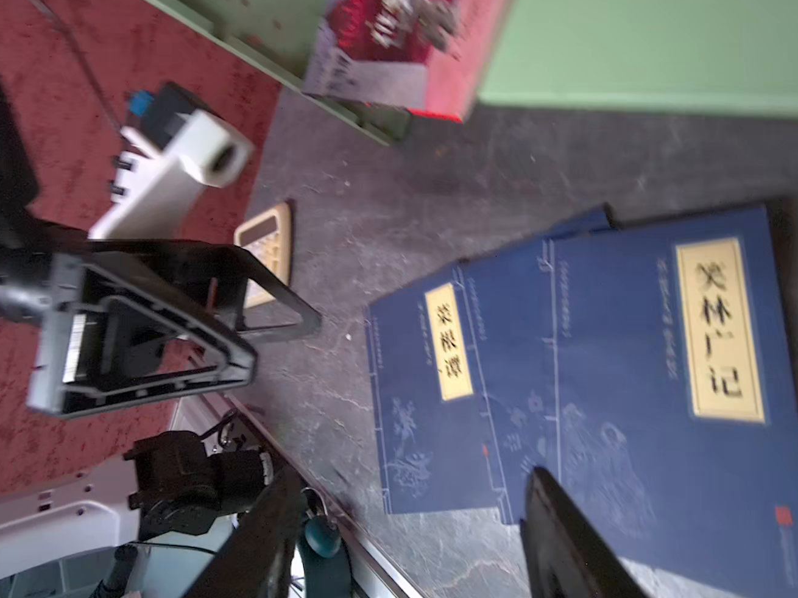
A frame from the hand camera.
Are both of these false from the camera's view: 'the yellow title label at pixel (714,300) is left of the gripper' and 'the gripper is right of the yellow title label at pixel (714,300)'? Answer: Yes
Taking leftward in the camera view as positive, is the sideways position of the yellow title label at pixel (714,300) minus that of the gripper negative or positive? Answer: Negative
